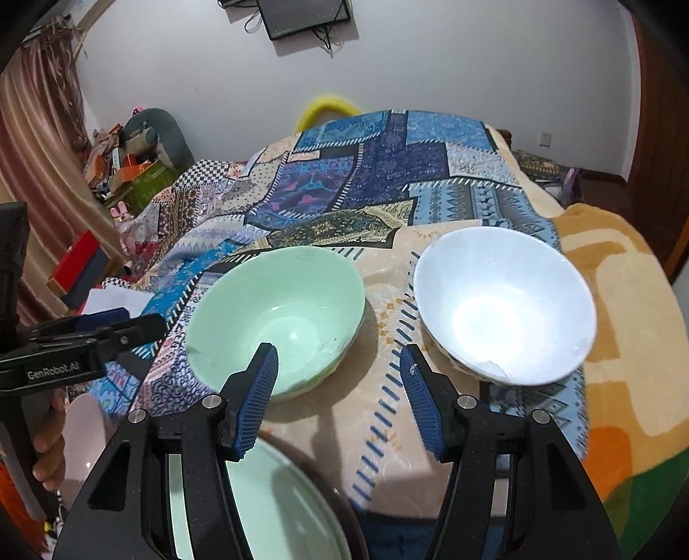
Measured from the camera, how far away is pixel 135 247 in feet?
2.593

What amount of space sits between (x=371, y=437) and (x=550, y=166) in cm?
141.4

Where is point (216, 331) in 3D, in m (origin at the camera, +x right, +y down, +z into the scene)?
(-0.102, 0.038, 0.208)

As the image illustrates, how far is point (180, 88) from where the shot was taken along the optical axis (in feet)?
3.393

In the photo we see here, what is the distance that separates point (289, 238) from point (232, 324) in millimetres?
176

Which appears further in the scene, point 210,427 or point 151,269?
point 151,269

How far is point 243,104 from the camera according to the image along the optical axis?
1147mm

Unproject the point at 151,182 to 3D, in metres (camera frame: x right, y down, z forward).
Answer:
(-1.049, -0.588, 1.160)

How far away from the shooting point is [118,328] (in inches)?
4.65

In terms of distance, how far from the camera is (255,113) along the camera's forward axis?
1.197m

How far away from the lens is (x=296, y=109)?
1.174 meters

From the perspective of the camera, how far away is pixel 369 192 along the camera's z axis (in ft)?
1.469

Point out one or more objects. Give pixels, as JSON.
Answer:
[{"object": "orange blanket", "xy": [625, 302]}]

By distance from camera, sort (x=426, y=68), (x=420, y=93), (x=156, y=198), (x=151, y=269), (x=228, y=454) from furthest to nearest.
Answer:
(x=420, y=93) → (x=426, y=68) → (x=156, y=198) → (x=151, y=269) → (x=228, y=454)

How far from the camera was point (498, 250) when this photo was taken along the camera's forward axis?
196mm

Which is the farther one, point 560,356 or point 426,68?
point 426,68

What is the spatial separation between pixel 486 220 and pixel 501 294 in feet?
0.277

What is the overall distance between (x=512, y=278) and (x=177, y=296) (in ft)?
1.277
